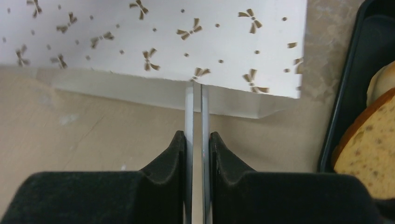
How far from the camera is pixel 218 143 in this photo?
116 mm

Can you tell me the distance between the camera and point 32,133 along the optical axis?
229 millimetres

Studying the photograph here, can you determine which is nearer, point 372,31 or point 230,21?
point 230,21

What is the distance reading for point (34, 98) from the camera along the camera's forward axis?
0.766 ft

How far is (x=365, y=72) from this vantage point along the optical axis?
8.94 inches

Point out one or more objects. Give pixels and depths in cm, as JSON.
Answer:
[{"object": "tan slice", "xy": [367, 149], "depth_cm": 18.4}]

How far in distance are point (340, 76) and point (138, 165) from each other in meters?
0.25

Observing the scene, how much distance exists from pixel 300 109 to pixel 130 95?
0.631 feet

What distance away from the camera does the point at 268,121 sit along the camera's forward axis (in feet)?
0.74

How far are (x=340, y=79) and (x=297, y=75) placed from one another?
5.94 inches

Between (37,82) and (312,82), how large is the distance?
0.32 meters

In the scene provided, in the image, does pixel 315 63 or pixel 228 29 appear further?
pixel 315 63

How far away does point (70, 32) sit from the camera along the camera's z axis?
12.8cm

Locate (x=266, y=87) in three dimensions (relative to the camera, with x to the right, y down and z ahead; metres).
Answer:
(0.038, -0.016, 0.119)

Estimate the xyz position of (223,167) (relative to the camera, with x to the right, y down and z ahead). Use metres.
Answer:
(0.009, 0.022, 0.082)

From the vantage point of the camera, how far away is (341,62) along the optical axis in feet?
0.76

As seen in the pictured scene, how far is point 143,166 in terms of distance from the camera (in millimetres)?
222

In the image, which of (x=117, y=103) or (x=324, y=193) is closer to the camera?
(x=324, y=193)
